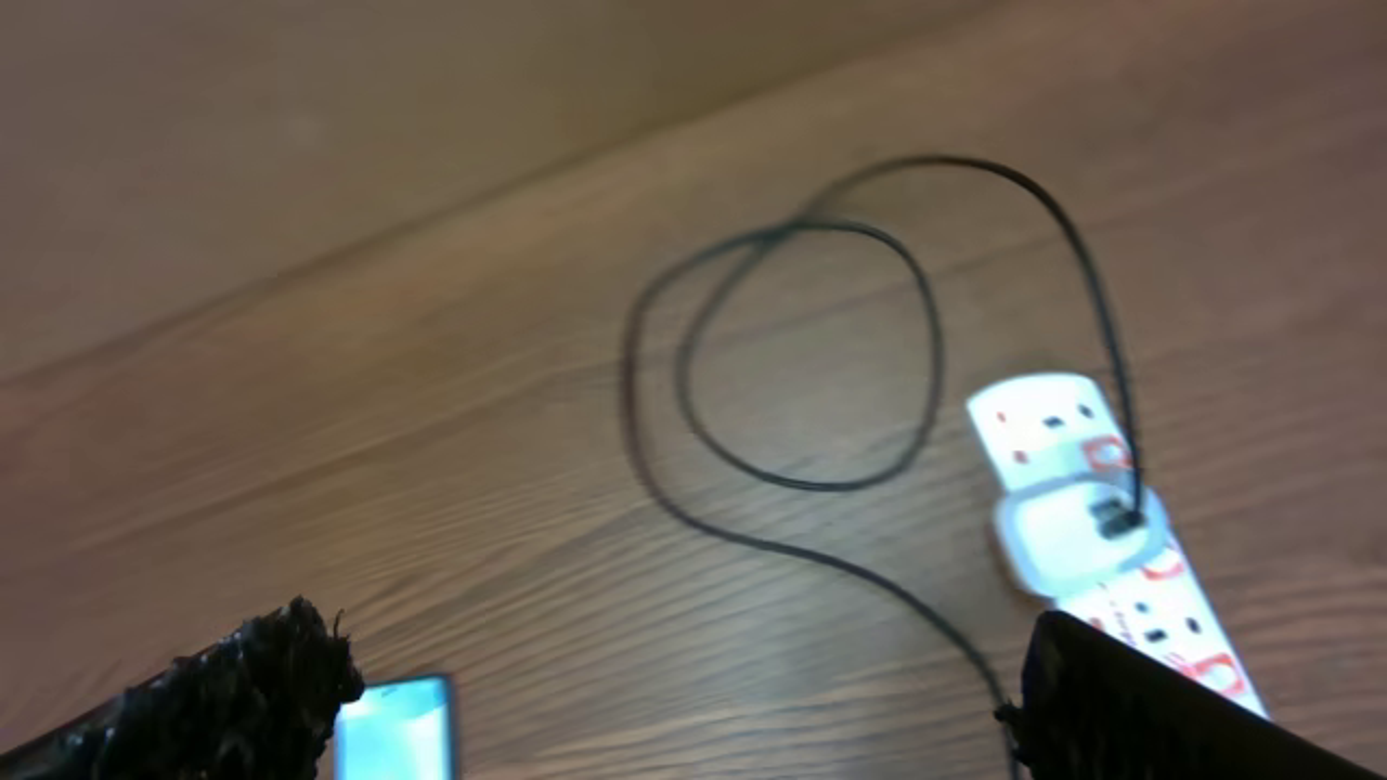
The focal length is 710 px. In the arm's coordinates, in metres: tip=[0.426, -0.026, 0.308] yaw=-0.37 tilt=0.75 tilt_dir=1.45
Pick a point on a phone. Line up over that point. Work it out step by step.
Phone: pixel (393, 737)
Going straight down, the gripper lands at: (814, 610)
Error right in the picture ≈ -0.251 m
Error up in the picture ≈ -0.075 m
Picture right, in the arm's axes = (cos(yaw), sin(yaw)) = (cos(-0.37), sin(-0.37)) = (0.932, -0.362)
Picture up, in the arm's axes = (-sin(yaw), cos(yaw)) = (0.362, 0.932)
Move = error right × picture right + error up × picture up = -0.251 × (0.932, -0.362) + (-0.075) × (0.362, 0.932) = (-0.261, 0.021) m
Goal = tip + move = (0.426, -0.026) + (-0.261, 0.021) = (0.165, -0.005) m
Length of the move = √((-0.261)² + 0.021²) = 0.262 m
Lined up to begin with (within 0.02 m)? 0.262 ≥ 0.02, so no
